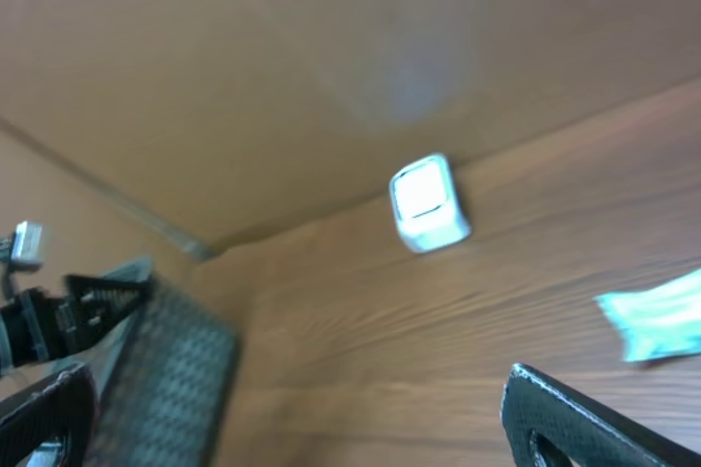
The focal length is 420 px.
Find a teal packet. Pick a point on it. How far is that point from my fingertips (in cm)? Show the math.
Where the fingertips would meet: at (296, 386), depth ≈ 9.5 cm
Teal packet: at (662, 317), depth ≈ 41.7 cm
Forward = object depth - fingertip depth = 41.7 - 9.5 = 32.2 cm
Right of the fingertips ≈ 36.6 cm
Down from the fingertips ≈ 5.1 cm
Straight-line distance = √(forward² + right² + down²) = √(32.2² + 36.6² + 5.1²) = 49.0 cm
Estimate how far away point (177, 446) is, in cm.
70.8
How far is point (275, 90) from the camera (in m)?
0.707
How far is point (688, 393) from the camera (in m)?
0.395
